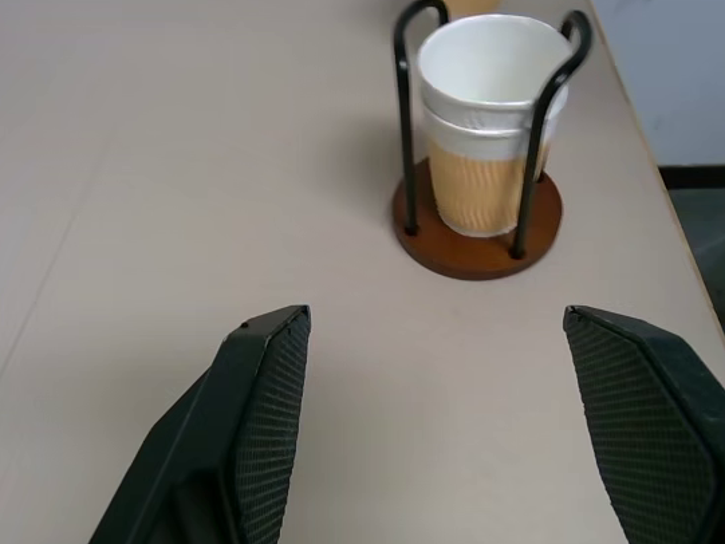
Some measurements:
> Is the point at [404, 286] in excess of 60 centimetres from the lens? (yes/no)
no
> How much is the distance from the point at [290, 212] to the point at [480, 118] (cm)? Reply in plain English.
The vector from the point at [290, 212] to the point at [480, 118] has a length of 15.0 centimetres.
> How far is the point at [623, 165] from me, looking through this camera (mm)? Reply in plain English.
Relative to the camera, the point at [623, 165] sits at a depth of 353 millimetres.
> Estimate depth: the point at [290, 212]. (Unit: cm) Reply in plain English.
The point at [290, 212] has a depth from the camera of 34.6 centimetres.
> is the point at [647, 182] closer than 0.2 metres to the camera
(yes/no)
no
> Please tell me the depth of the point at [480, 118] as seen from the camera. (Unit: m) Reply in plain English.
From where the picture was taken, the point at [480, 118] is about 0.239 metres away.
